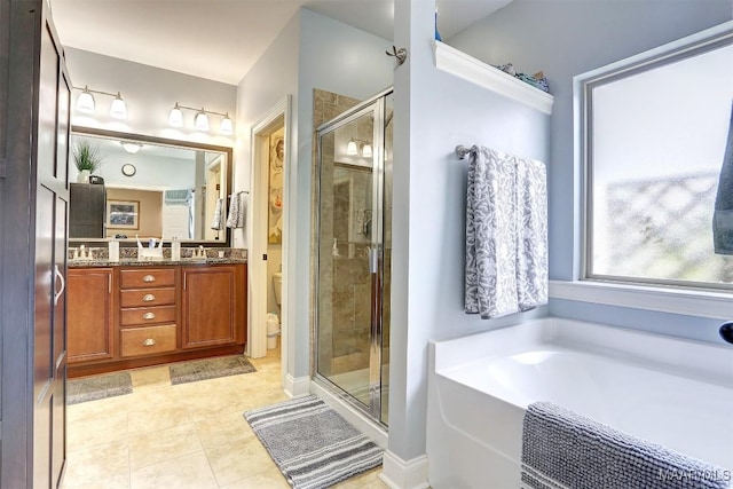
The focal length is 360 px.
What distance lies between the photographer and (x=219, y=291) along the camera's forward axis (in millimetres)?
3311

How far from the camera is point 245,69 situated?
3496 millimetres

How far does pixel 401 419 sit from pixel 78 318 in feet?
8.58

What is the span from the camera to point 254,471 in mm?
1694

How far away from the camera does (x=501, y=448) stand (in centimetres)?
130

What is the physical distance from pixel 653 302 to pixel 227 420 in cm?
240

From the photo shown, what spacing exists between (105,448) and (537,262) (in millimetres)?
2450

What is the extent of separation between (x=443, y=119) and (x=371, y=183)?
63 cm

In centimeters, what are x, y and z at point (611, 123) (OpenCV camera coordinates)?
(139, -69, 205)

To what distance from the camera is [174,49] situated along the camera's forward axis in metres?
3.15

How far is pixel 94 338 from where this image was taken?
2.81 meters

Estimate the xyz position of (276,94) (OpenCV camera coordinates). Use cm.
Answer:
(-73, -121, 292)

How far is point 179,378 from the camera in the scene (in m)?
2.84

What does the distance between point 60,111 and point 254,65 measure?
236cm

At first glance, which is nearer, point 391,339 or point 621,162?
point 391,339

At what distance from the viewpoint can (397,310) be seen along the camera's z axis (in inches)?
64.3

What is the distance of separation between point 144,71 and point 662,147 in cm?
413

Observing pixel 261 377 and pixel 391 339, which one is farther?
pixel 261 377

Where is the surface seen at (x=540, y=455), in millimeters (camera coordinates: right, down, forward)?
(536, 651, 1116)

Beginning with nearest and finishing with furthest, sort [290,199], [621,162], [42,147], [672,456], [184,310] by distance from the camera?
[672,456] → [42,147] → [621,162] → [290,199] → [184,310]

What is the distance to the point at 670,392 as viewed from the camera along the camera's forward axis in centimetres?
155

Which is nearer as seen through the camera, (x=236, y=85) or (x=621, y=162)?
(x=621, y=162)

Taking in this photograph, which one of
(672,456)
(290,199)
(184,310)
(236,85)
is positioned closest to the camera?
(672,456)
